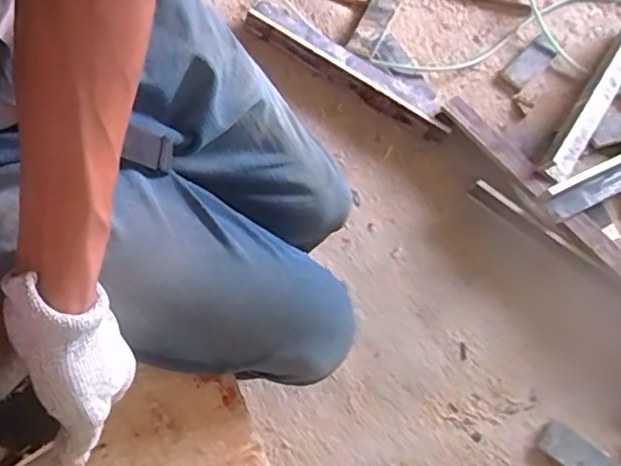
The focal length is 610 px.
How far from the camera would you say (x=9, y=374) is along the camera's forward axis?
40.3cm

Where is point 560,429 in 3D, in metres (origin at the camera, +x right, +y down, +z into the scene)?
(0.442, 0.358, 1.236)

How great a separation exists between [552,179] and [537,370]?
1.240ft

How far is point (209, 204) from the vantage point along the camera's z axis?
490 mm

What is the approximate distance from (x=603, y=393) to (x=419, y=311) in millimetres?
354

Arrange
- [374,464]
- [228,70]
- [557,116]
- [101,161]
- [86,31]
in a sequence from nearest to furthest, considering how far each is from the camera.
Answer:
[86,31], [101,161], [228,70], [374,464], [557,116]

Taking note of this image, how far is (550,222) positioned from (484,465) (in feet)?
1.626

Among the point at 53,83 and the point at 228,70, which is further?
the point at 228,70

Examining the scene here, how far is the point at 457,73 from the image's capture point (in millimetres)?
1522

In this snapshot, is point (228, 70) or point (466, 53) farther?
point (466, 53)

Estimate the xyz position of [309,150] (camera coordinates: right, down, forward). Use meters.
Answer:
(-0.006, -0.091, 0.669)

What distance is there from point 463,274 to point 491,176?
219 millimetres

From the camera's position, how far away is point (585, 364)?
1280mm

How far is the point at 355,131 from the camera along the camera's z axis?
1.436m

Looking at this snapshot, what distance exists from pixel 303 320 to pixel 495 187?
980 millimetres

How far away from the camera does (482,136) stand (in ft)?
4.557

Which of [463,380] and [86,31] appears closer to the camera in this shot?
[86,31]

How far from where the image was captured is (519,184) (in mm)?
1352

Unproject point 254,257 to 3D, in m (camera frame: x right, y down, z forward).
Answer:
(-0.046, 0.019, 0.474)

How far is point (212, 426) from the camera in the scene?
48.6 cm

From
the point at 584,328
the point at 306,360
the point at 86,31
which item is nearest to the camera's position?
the point at 86,31

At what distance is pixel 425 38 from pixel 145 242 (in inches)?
50.44

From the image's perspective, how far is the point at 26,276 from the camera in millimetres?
327
